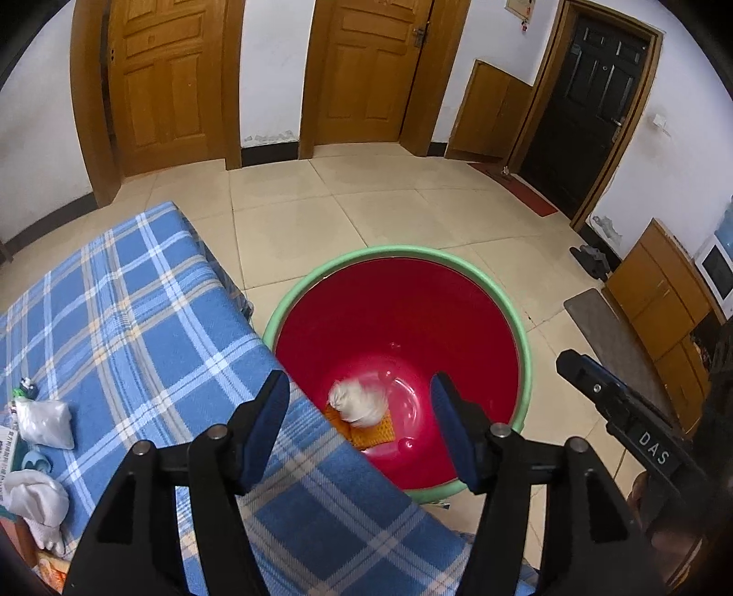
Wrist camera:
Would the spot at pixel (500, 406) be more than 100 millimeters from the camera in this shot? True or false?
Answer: true
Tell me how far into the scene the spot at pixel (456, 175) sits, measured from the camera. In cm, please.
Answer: 180.7 centimeters
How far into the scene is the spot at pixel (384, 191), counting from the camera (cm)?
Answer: 144.9 centimeters
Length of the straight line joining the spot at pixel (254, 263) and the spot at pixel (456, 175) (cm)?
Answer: 155.9 centimeters
